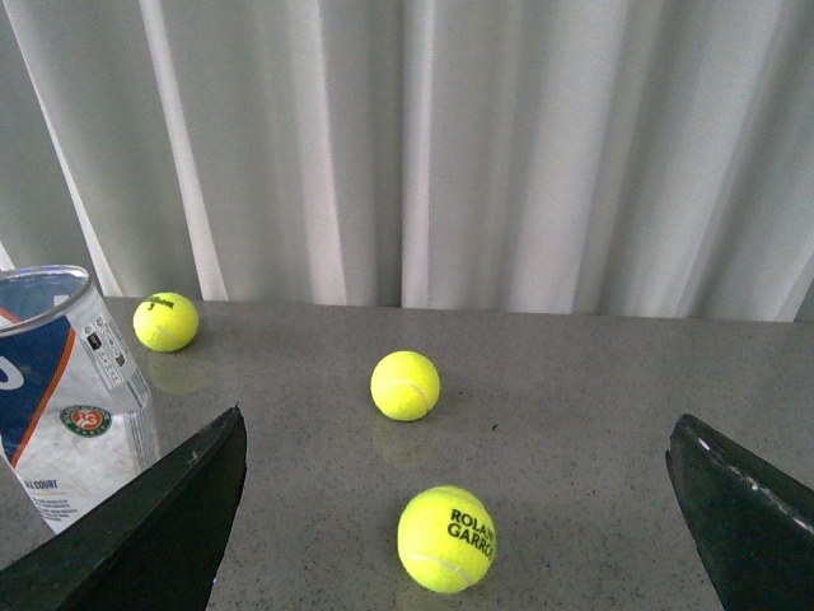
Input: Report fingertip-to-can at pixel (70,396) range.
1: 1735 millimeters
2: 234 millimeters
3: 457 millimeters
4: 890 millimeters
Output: 2
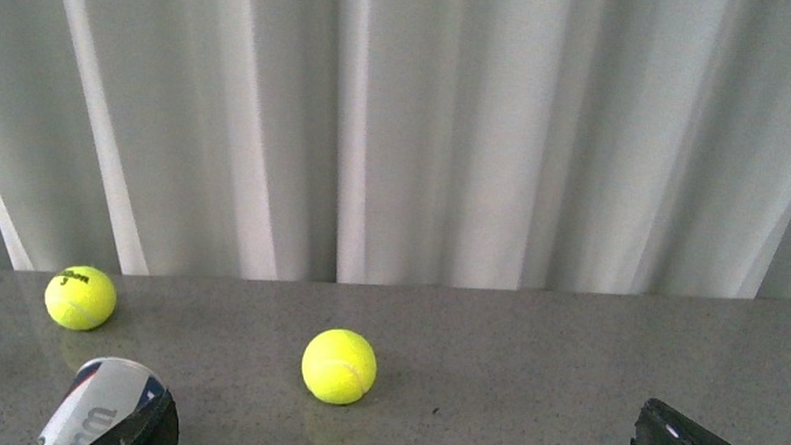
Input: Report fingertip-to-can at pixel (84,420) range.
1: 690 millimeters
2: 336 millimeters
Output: 2
